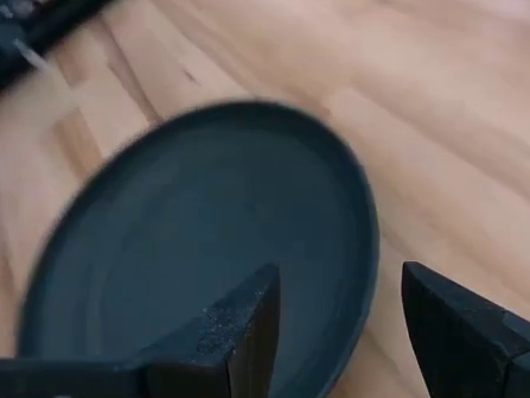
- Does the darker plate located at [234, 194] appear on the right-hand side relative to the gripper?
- No.
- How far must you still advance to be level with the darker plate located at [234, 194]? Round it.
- 5in.
